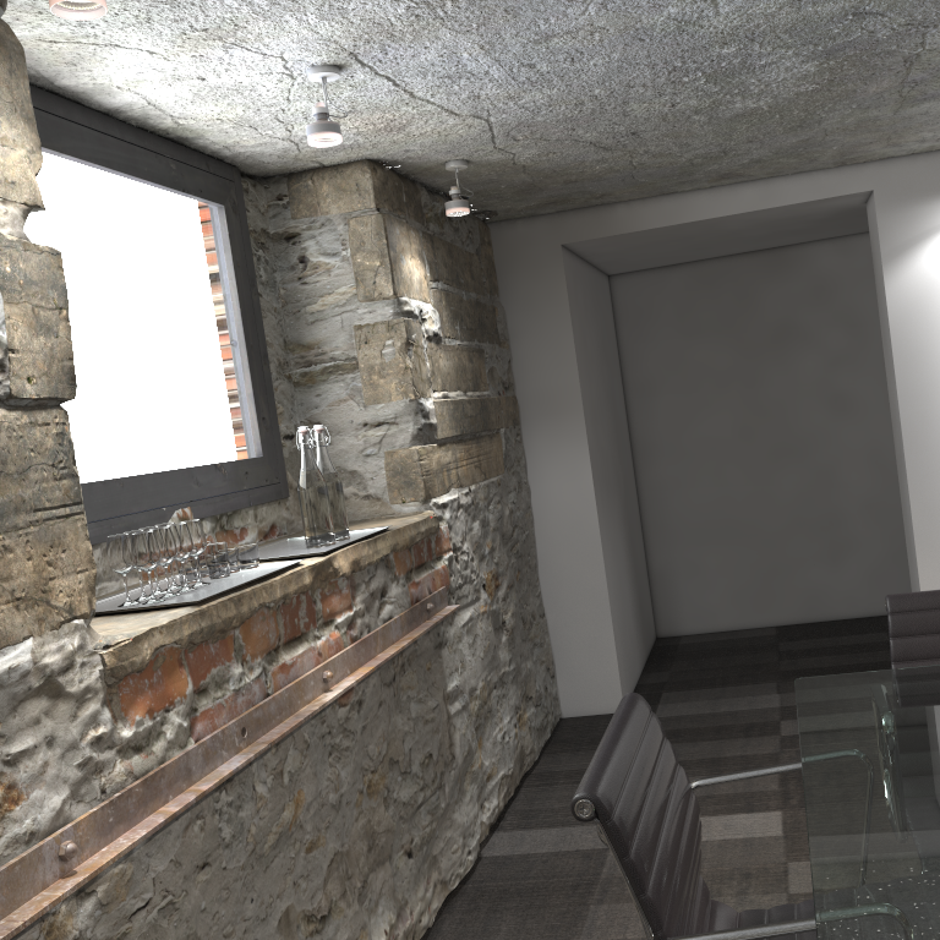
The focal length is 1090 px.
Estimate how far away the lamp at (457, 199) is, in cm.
343.7
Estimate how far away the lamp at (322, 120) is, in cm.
240.8
